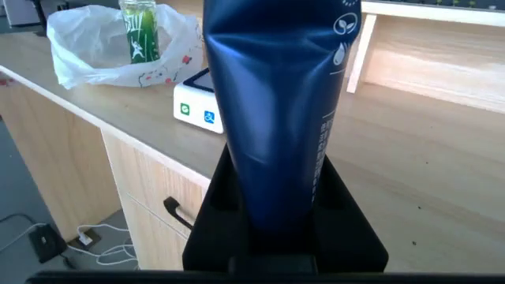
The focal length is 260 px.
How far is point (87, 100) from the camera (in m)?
0.498
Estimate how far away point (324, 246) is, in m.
0.068
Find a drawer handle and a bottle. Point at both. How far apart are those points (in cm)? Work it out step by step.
Drawer handle: pixel (172, 206), depth ≈ 38.4 cm
Bottle: pixel (143, 46), depth ≈ 54.3 cm
Gap across the image ≈ 31.6 cm
Depth gap = 54.3 - 38.4 = 15.9 cm
Total distance = √(gap across the image² + depth gap²) = √(31.6² + 15.9²) = 35.4 cm
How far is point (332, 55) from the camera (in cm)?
5.1
